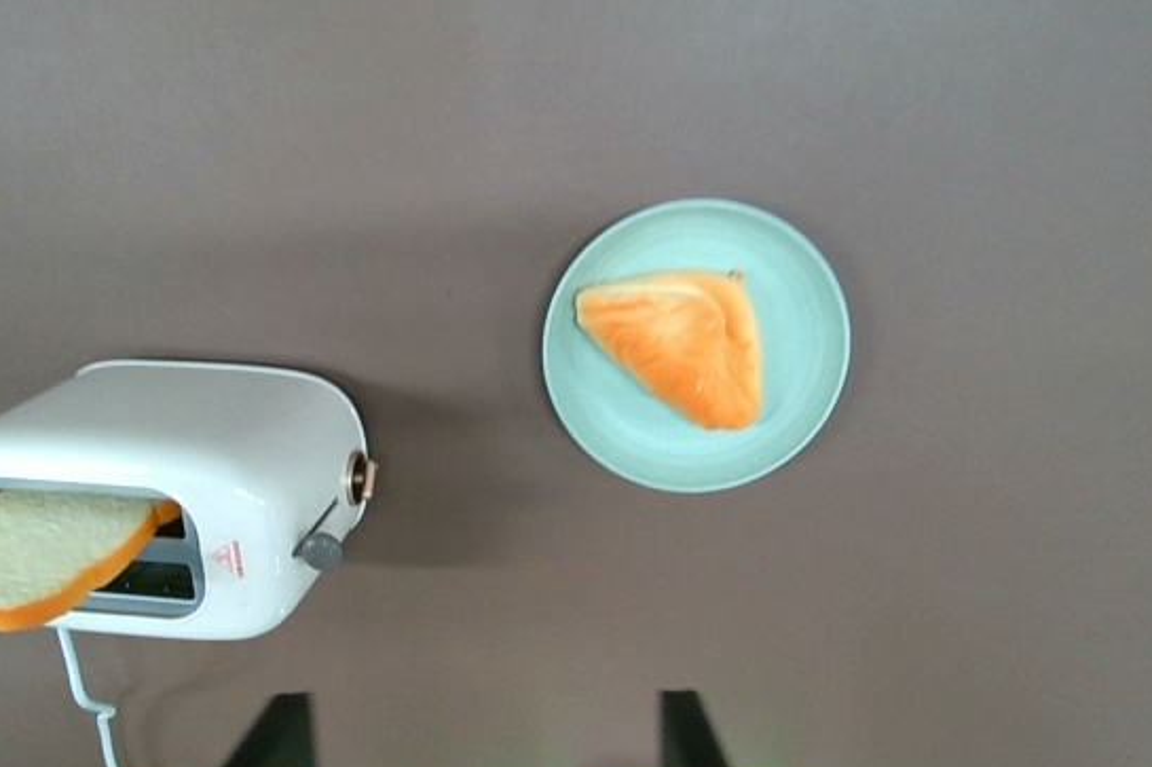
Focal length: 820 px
**Measured side to side, is the bread @ [683, 330] larger than 50 millimeters?
[1] Yes
[2] No**
[1]

**Estimate, in the real 3D scene, the distance from the toaster @ [254, 446] to the bread @ [683, 330].
[1] 493 millimeters
[2] 272 millimeters**
[2]

**Quick one: depth of the toaster @ [254, 446]?
[1] 480 millimeters
[2] 1039 millimeters
[3] 327 millimeters
[4] 707 millimeters**
[1]

